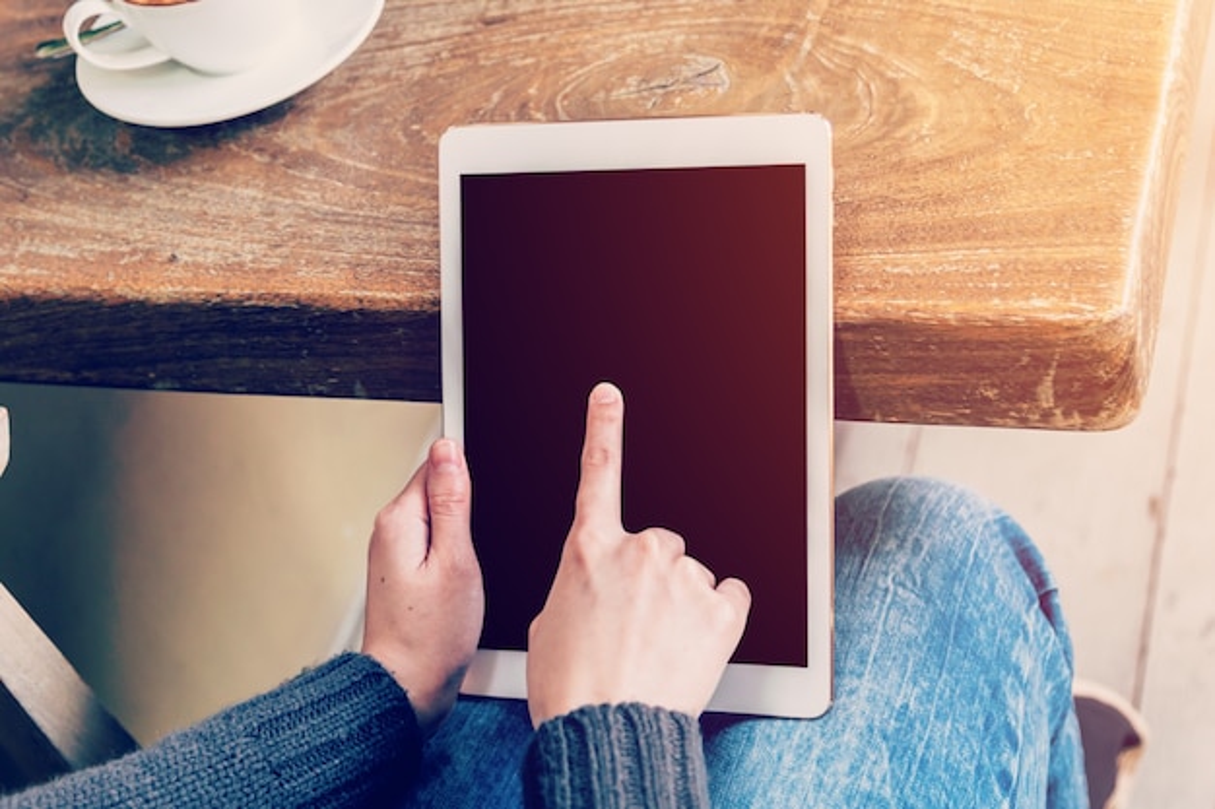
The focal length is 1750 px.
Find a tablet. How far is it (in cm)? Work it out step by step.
Location: (678, 348)
Edge pixels: (596, 127), (730, 709)
Apparent size = sqrt((730 - 596)^2 + (709 - 127)^2) = 597 px
True size: about 24.3 cm
Distance from the camera = focal length * true size / apparent size = 1750 * 24.3 / 597 = 71.2 cm
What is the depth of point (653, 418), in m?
0.715
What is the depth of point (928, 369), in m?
0.667
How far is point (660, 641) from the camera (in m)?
0.699
